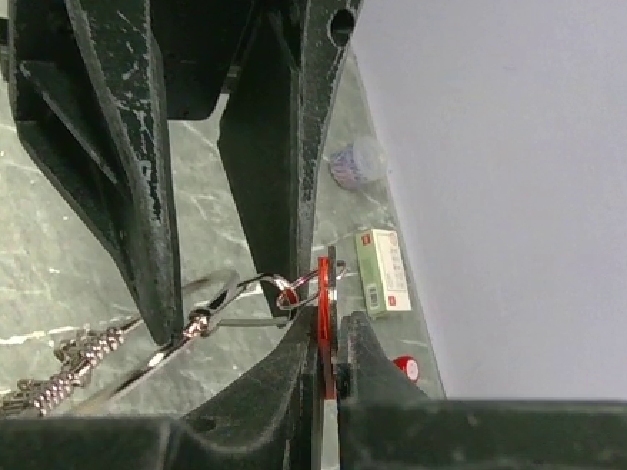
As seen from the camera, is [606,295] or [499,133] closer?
[606,295]

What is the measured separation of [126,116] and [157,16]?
47mm

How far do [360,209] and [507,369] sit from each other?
0.304 m

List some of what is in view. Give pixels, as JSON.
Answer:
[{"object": "red key", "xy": [324, 290]}]

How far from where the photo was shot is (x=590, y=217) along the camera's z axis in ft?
2.203

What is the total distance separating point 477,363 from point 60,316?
563mm

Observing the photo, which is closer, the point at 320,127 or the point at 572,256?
the point at 320,127

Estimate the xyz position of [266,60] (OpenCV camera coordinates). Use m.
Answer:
(-0.013, -0.051, 0.168)

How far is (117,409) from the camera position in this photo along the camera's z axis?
0.477 metres

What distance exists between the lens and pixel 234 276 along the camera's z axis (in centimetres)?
56.3

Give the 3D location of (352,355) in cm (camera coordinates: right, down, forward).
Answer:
(0.8, 2.4, 11.0)

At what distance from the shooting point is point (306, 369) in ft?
0.347

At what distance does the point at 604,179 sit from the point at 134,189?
658 millimetres

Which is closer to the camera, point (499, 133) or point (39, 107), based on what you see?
point (39, 107)

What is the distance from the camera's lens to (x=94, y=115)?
0.152 meters

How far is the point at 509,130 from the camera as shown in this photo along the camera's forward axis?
2.421 feet

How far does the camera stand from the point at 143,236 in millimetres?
138

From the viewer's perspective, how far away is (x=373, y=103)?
0.889m
